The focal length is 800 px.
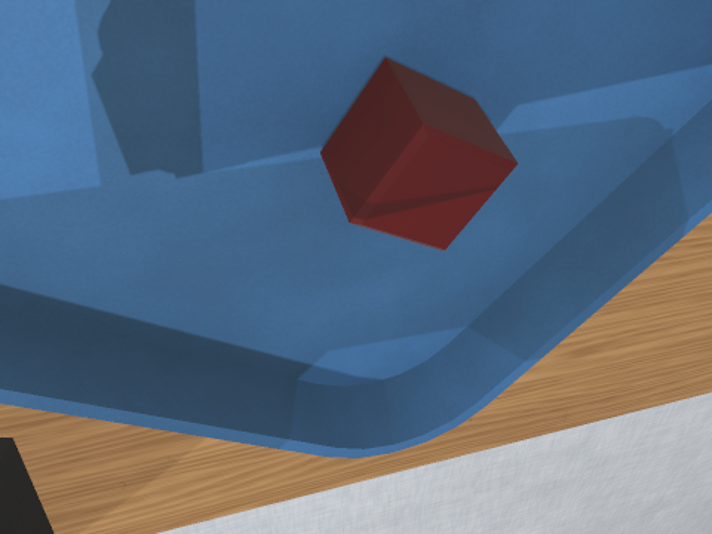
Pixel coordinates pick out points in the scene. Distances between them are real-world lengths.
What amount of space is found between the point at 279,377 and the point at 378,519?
0.13 m

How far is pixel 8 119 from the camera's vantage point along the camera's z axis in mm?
155

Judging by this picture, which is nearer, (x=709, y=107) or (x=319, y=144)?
(x=319, y=144)

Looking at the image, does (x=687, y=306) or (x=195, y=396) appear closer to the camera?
(x=195, y=396)

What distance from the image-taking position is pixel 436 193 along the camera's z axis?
0.16 m

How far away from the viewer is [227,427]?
0.21 meters

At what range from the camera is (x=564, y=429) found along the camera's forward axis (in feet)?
1.07

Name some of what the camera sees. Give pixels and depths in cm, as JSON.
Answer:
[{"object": "block", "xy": [414, 157], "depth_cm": 15.5}, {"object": "tray", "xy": [226, 235], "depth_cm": 19.1}]

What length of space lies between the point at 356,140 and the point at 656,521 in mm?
368

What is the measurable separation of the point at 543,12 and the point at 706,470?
32.5cm

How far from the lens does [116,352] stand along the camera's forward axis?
201 millimetres

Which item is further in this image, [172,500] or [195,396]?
[172,500]

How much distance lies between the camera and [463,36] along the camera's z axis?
0.17m

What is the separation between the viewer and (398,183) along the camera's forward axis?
15.8 cm

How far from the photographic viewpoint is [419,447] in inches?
11.83

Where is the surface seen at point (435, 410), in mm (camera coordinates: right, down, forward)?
(24, 44, 244)

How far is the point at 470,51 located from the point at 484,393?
4.15 inches

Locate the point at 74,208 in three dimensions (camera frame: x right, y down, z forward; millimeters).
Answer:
(-60, -12, 174)
